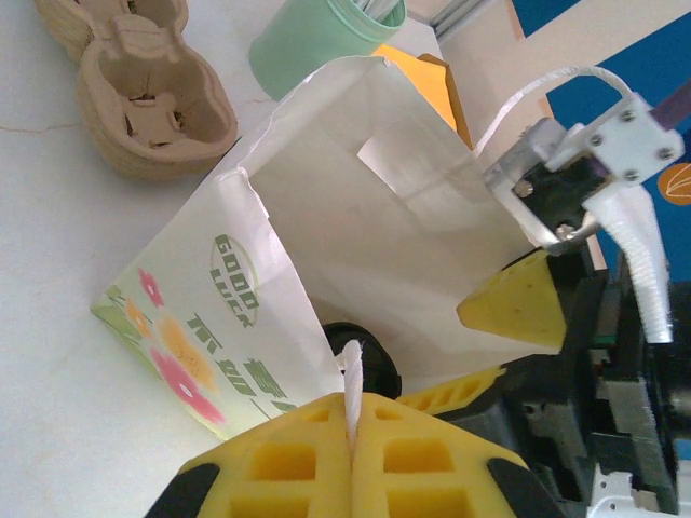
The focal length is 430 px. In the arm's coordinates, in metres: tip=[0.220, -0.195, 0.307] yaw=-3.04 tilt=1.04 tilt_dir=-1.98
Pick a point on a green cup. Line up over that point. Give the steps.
Green cup: at (313, 38)
Where the gripper would land: (91, 433)
Error right in the picture ≈ 0.105 m
Error up in the picture ≈ 0.371 m
Picture right, in the arm's axes = (cos(yaw), sin(yaw)) = (cos(-3.04), sin(-3.04)) = (-0.995, -0.101)
Picture up, in the arm's axes = (-sin(yaw), cos(yaw)) = (0.101, -0.995)
Move = error right × picture right + error up × picture up = 0.105 × (-0.995, -0.101) + 0.371 × (0.101, -0.995) = (-0.067, -0.380) m
Target = tip + move = (0.220, -0.195) + (-0.067, -0.380) = (0.153, -0.575) m
Distance to move = √((-0.067)² + (-0.380)²) = 0.386 m
Lined up already (within 0.02 m)? 0.386 ≥ 0.02, so no
